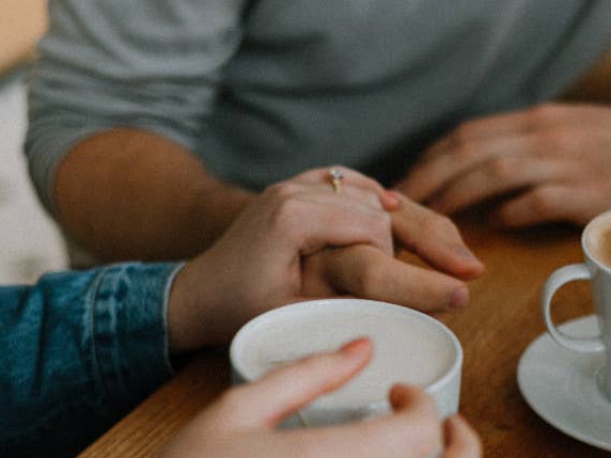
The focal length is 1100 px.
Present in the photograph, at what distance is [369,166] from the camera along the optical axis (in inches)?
53.5

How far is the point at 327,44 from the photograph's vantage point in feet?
4.13

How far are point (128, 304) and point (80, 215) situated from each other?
0.32 metres

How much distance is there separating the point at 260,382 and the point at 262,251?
29 cm

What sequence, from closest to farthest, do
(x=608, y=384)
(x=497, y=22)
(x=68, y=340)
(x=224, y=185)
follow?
(x=608, y=384)
(x=68, y=340)
(x=224, y=185)
(x=497, y=22)

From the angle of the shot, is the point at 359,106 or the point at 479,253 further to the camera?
the point at 359,106

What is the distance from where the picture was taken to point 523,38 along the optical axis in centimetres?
133

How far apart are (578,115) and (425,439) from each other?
0.61 metres

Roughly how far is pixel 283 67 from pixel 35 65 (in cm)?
28

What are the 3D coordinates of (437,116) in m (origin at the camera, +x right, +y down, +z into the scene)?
(0.16, -0.13, 1.34)

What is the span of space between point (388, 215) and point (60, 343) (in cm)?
27

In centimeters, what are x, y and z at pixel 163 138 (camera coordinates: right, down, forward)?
(-15, -10, 118)

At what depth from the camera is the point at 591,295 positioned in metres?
0.85

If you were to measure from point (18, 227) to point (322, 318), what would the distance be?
2318 millimetres

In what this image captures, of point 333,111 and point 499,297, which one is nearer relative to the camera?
point 499,297

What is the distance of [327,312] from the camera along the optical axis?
2.11 ft

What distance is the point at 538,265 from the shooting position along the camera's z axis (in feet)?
2.93

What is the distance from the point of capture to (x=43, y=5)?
12.7 feet

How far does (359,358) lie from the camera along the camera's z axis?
549 millimetres

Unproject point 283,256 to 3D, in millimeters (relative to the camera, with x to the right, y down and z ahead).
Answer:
(-16, 21, 807)

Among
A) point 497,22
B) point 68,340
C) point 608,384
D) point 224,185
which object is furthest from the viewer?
point 497,22

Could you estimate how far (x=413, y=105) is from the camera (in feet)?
4.34

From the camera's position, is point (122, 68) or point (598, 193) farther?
point (122, 68)
